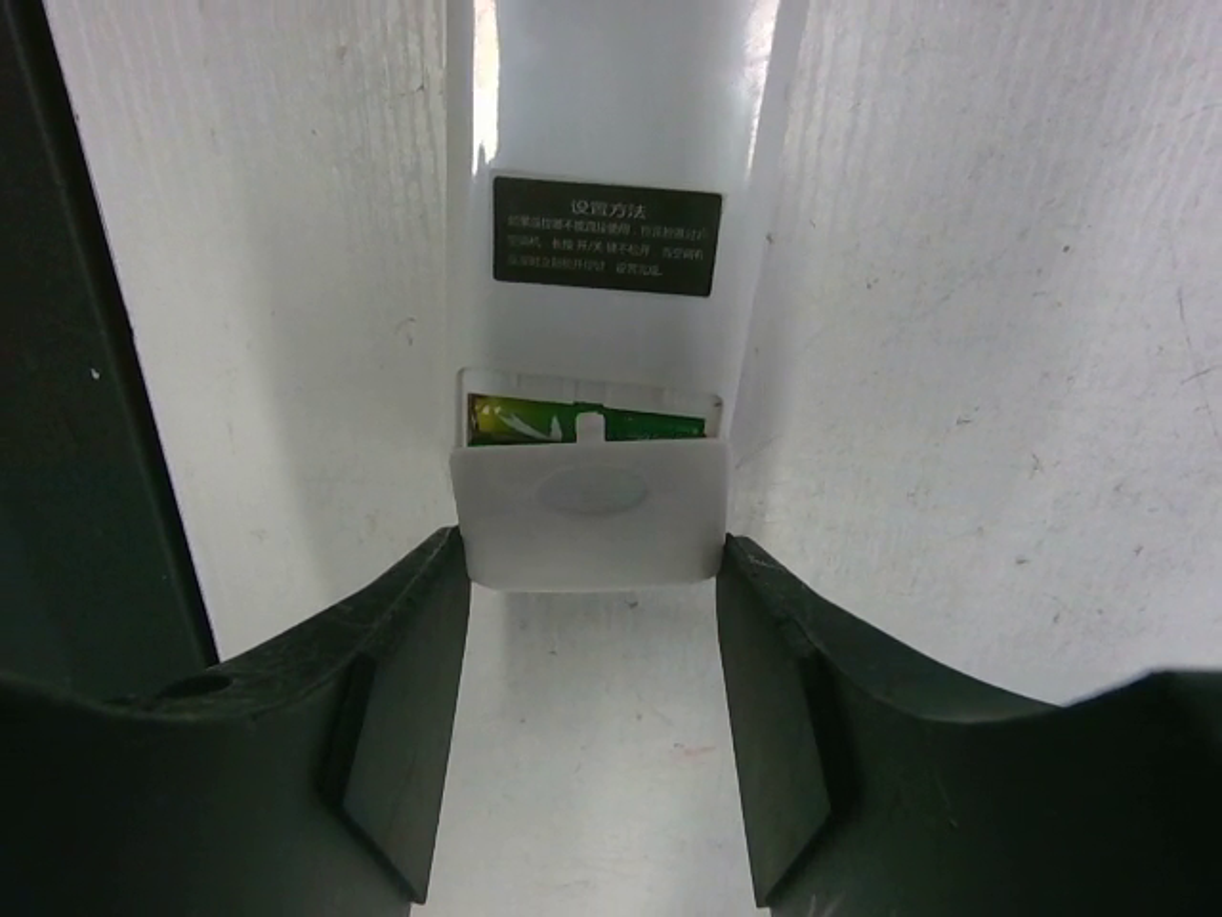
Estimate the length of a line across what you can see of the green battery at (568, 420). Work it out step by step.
Real size ≈ 4.2 cm
Edges: (470, 420), (703, 420)
Size in pixels = 703 - 470 = 233 px
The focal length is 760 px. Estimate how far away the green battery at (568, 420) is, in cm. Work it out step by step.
Distance from the camera = focal length · real size / size in pixels = 760 · 4.2 / 233 = 13.7 cm
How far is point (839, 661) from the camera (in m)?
0.08
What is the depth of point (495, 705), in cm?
19.7
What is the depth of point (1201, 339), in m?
0.14
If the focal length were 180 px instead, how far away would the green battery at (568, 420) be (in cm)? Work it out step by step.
Distance from the camera = focal length · real size / size in pixels = 180 · 4.2 / 233 = 3.2 cm
